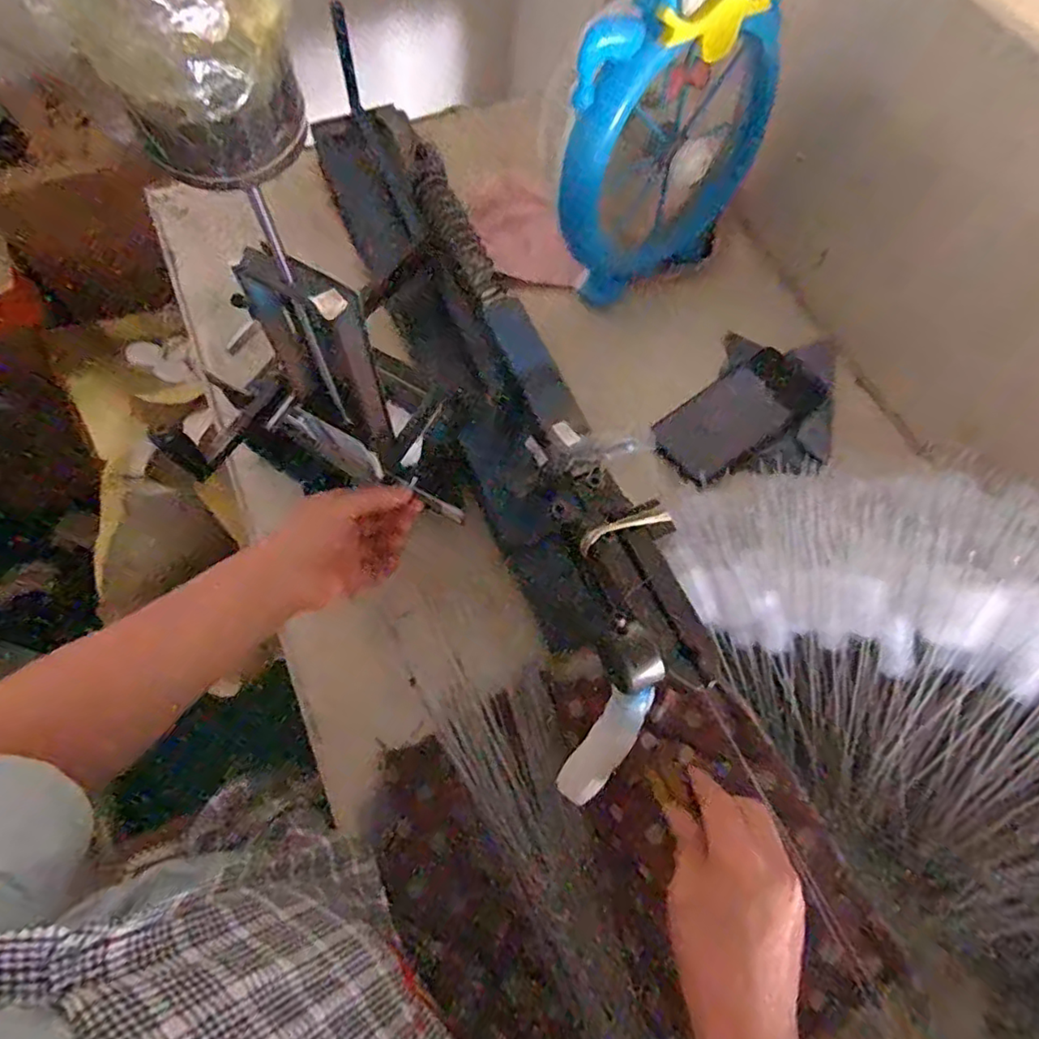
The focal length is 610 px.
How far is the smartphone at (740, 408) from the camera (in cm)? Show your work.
Edge pixels: (676, 472), (807, 369)
Actual size across the line of sight ≈ 15.7 cm
Size in pixels = √((807 - 676)² + (472 - 369)²) = 167 px
Depth = focal length · actual size / size in pixels = 610 · 15.7 / 167 = 57.3 cm
